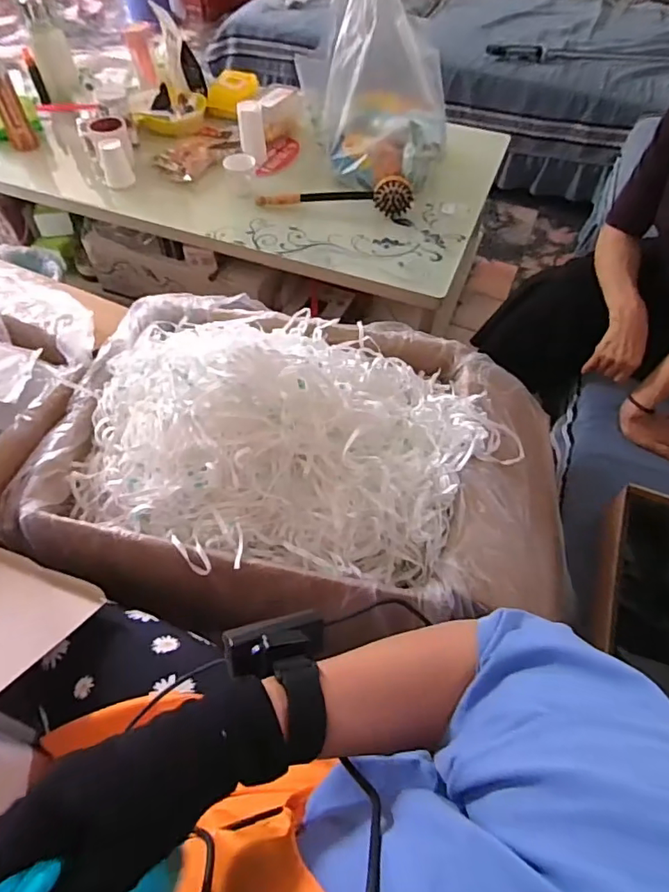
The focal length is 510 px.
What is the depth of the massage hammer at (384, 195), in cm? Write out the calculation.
Edges: (258, 197), (407, 212)
Real span across the view ≈ 37.0 cm
Span in pixels = √((407 − 258)² + (212 − 197)²) = 150 px
Depth = focal length × real span / span in pixels = 510 × 37.0 / 150 = 125.8 cm
